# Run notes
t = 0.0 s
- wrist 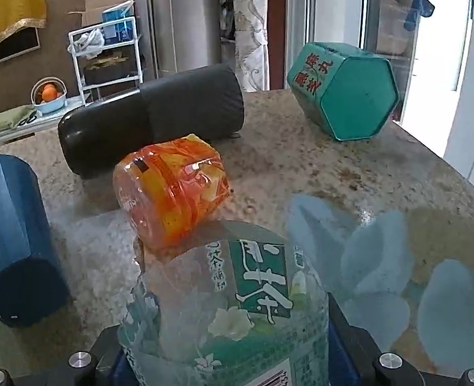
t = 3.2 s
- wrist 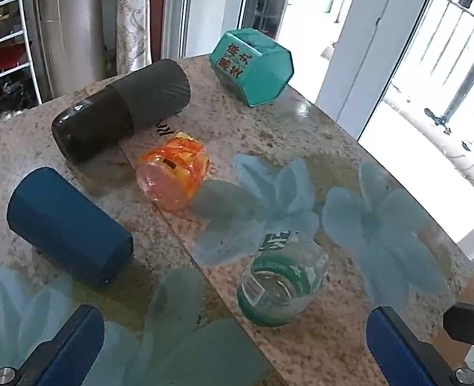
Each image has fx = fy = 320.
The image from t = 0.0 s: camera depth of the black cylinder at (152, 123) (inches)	10.9
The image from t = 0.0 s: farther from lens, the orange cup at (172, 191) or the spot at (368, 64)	spot at (368, 64)
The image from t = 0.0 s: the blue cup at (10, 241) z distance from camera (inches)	5.7
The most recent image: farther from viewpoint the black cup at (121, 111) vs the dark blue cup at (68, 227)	black cup
